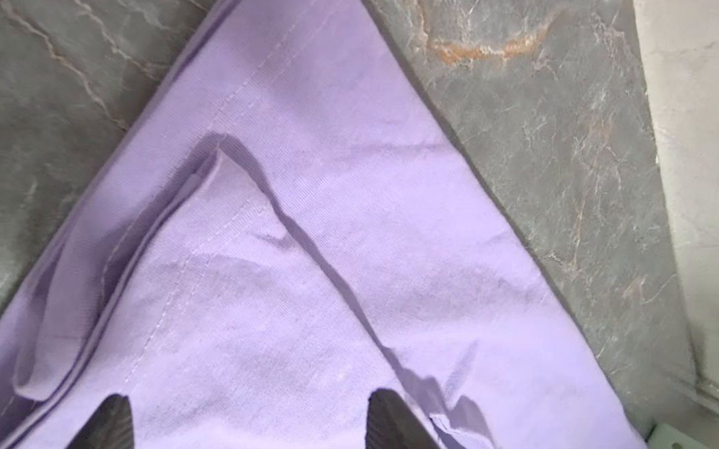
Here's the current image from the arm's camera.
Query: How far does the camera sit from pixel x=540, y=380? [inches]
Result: About 13.2 inches.
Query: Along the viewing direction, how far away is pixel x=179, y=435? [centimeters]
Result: About 13.9 centimeters.
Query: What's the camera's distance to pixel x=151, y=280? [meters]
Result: About 0.114 meters.
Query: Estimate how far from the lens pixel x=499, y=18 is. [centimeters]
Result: About 18.8 centimeters.
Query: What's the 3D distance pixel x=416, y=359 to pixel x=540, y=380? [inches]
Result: About 5.7 inches.
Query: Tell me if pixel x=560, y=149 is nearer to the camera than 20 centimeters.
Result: No.
